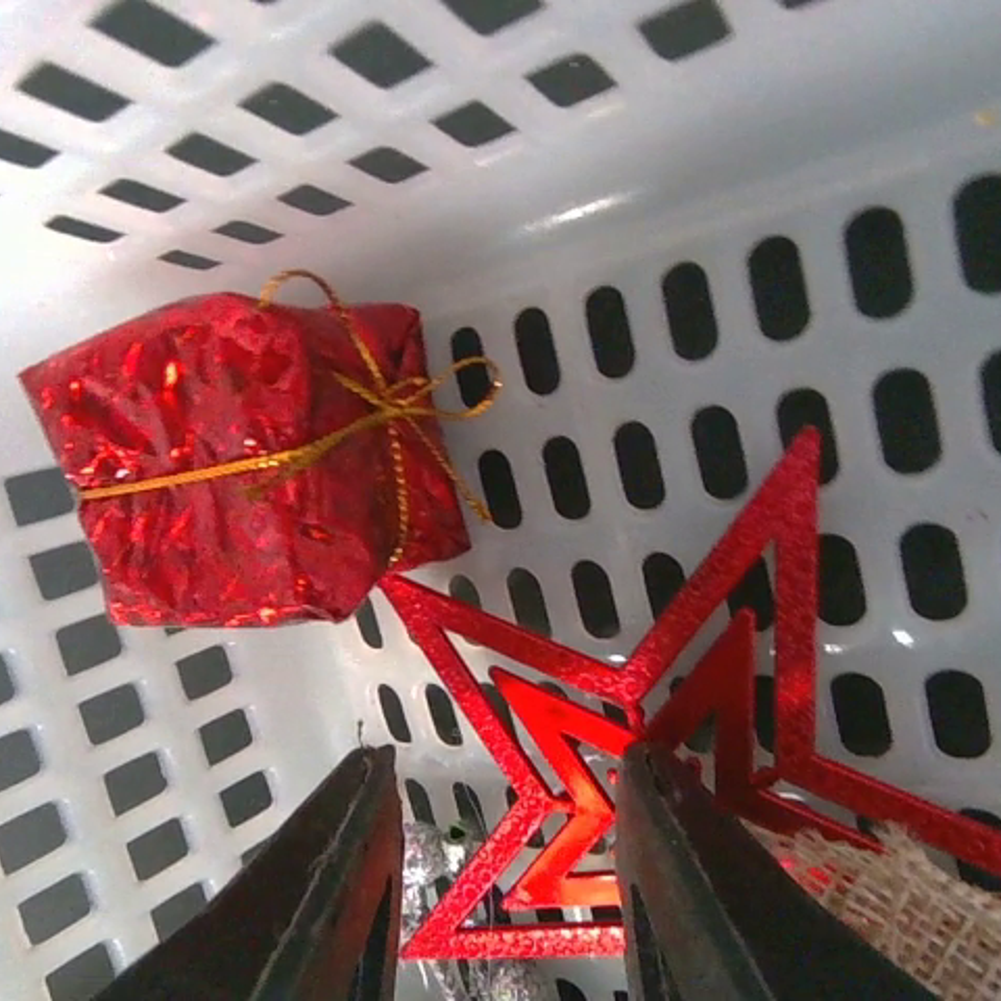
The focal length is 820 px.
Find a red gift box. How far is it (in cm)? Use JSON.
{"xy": [247, 443], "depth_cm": 8.0}
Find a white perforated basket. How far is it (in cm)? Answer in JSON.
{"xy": [747, 220], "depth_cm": 8.3}
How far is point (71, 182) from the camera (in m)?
0.078
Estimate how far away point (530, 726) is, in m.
0.105
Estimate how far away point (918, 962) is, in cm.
7.4
